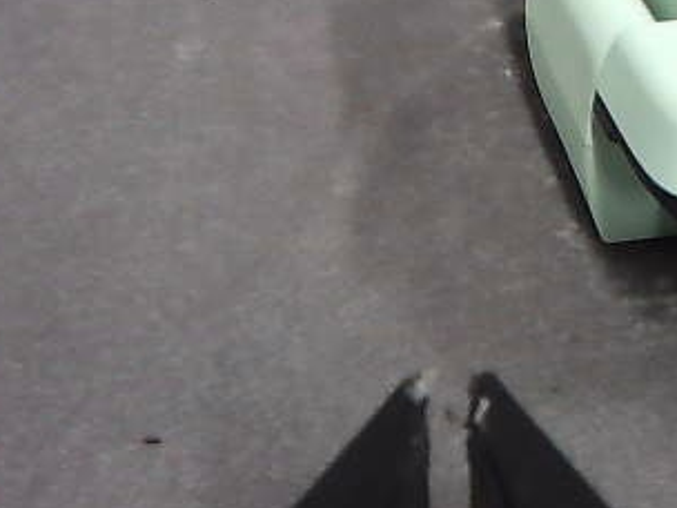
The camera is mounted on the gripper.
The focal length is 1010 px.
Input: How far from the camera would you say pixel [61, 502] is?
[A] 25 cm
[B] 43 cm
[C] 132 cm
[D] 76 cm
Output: A
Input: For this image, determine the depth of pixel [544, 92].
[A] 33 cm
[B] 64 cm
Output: A
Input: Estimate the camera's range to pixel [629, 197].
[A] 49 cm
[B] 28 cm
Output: B
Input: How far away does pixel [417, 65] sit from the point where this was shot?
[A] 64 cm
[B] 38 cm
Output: B
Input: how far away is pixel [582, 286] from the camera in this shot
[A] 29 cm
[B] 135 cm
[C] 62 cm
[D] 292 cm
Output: A
